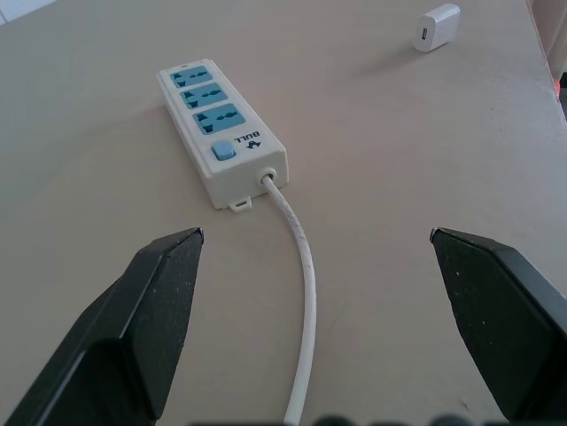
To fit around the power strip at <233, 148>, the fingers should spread 6 centimetres.
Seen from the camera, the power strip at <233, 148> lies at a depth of 23 centimetres.
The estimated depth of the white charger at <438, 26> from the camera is 36 centimetres.
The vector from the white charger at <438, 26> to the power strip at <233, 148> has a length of 28 centimetres.
